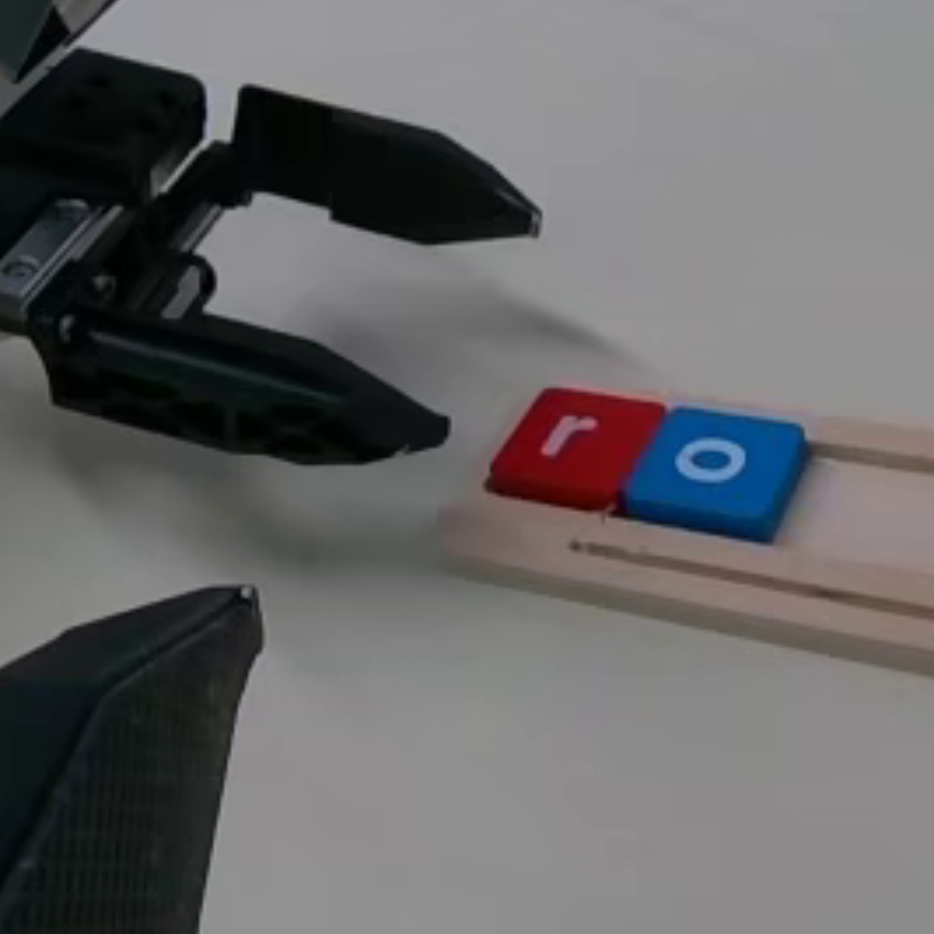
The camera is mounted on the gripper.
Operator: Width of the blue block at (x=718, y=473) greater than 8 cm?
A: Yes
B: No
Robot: B
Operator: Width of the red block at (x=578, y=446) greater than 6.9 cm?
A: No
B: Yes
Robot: A
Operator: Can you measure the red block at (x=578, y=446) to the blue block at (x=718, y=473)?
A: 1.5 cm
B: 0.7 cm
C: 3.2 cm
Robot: C
